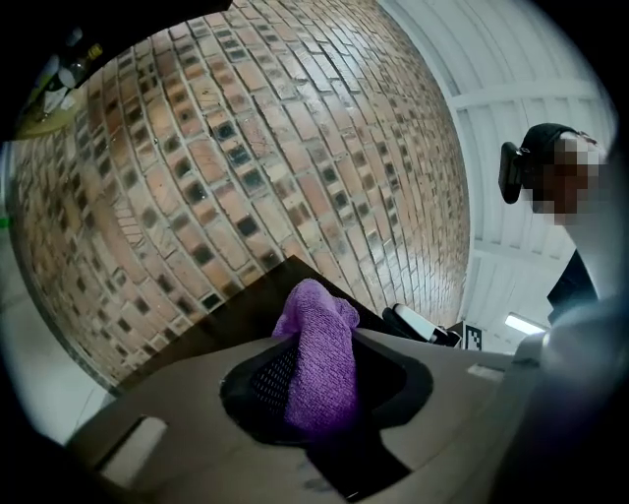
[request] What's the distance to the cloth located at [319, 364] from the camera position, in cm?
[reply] The camera is 7.5 cm from the cloth located at [319, 364].
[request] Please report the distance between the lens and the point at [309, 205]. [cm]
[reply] Close to 36.5 cm.
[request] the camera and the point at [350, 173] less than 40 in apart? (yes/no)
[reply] Yes
